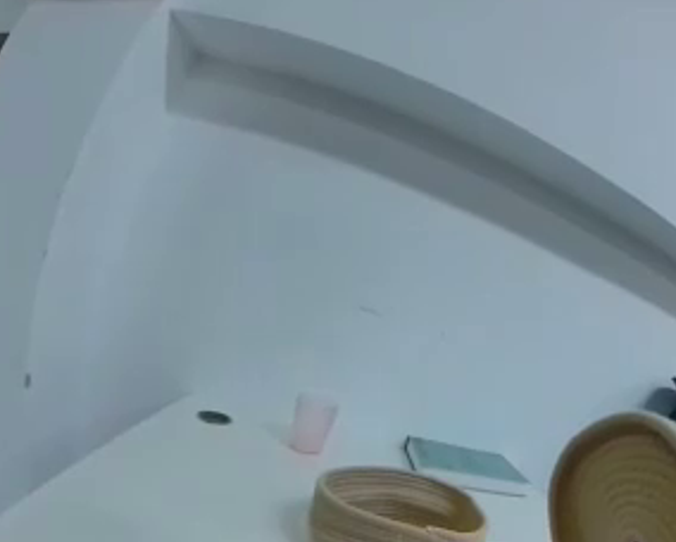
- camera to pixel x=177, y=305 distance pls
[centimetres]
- 79.9 cm.
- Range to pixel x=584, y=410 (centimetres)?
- 72.5 cm.
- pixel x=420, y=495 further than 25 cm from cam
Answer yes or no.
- Yes.
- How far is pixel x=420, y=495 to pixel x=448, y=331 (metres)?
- 0.433 m.
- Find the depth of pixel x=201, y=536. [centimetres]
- 33.2 cm.
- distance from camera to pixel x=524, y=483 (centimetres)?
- 56.9 cm.
